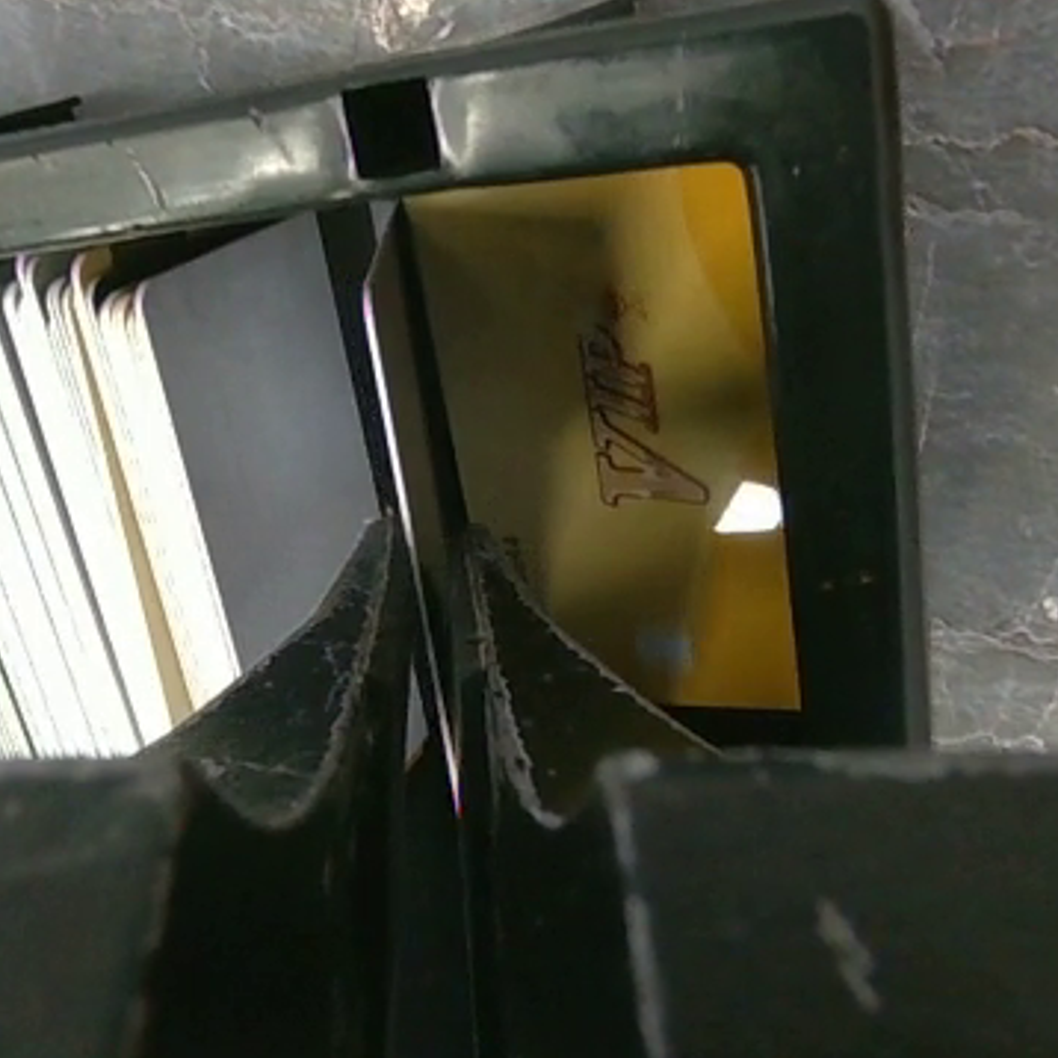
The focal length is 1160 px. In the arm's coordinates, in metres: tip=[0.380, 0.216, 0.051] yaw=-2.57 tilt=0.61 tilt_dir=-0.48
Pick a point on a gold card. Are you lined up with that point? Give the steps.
Gold card: pixel (595, 302)
Going straight down, the gripper lands at: (486, 462)
Error right in the picture ~ 0.015 m
Error up in the picture ~ 0.026 m
Picture right, in the arm's axes = (cos(yaw), sin(yaw)) = (cos(-2.57), sin(-2.57)) = (-0.841, -0.541)
Picture up, in the arm's axes = (-sin(yaw), cos(yaw)) = (0.541, -0.841)
Move = error right * picture right + error up * picture up = 0.015 * (-0.841, -0.541) + 0.026 * (0.541, -0.841) = (0.001, -0.030) m
Target = tip + move = (0.380, 0.216) + (0.001, -0.030) = (0.381, 0.186) m
Length of the move = sqrt(0.001**2 + (-0.030)**2) = 0.030 m
Lined up (within 0.02 m)? 0.030 >= 0.02, so no
